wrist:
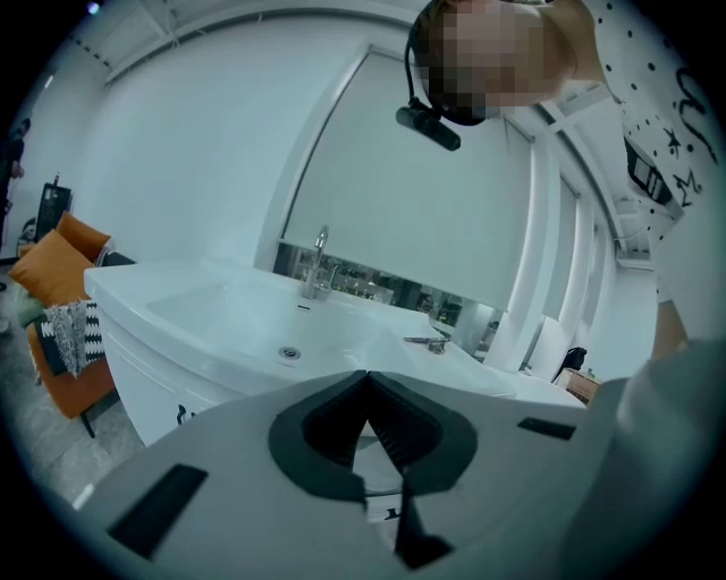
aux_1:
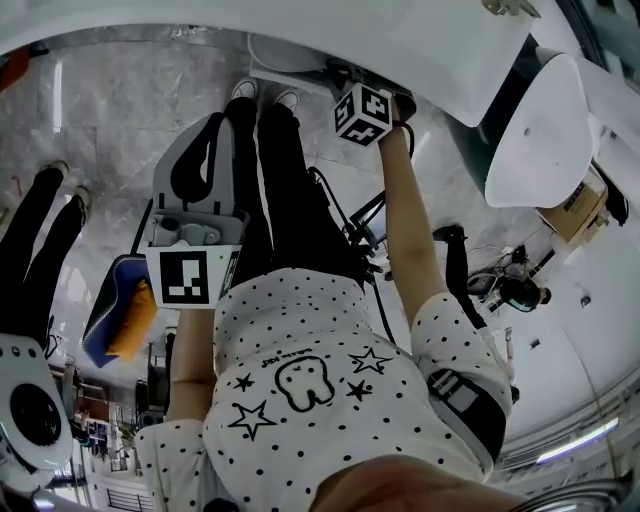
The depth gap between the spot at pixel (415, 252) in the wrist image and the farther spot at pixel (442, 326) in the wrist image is 62.7 cm.
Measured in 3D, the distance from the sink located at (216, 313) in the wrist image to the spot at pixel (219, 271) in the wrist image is 21.5 cm.
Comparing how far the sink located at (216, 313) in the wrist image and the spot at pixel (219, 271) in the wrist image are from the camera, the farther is the spot at pixel (219, 271) in the wrist image.
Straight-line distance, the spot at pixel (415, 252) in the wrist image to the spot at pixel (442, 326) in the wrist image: 95.5 cm.
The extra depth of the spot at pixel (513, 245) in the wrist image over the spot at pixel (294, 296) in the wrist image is 36.1 cm.
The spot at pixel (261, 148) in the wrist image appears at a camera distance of 54.2 cm.
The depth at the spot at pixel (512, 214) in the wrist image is 90.8 cm.
